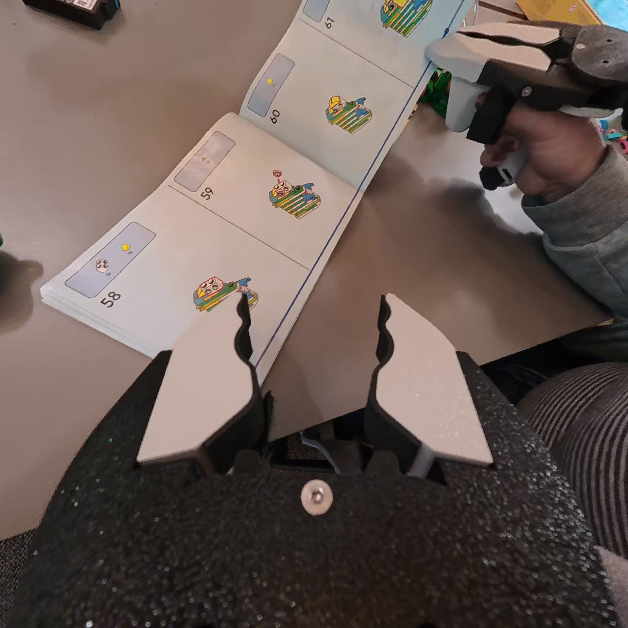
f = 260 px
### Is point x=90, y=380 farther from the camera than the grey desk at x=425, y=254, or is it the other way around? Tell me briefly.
It would be the grey desk at x=425, y=254.

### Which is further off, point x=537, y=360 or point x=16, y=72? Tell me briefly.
point x=537, y=360

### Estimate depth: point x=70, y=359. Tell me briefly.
Around 13.8 centimetres.

